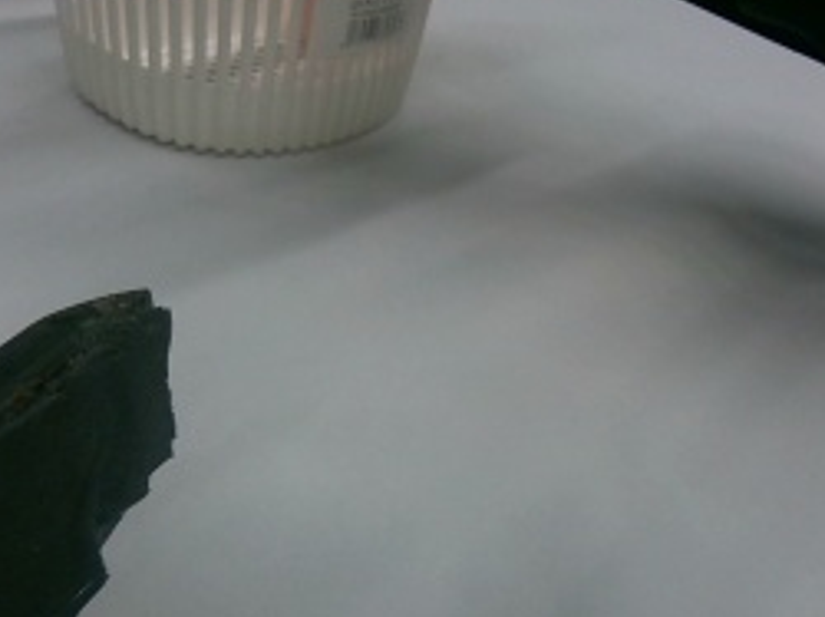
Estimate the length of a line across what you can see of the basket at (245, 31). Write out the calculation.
Actual size ≈ 13.7 cm
Opposite edges: (61, 26), (424, 26)
Size in pixels = 424 − 61 = 363 px
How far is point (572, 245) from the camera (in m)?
0.286
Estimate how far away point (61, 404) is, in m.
0.065
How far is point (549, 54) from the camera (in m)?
0.440
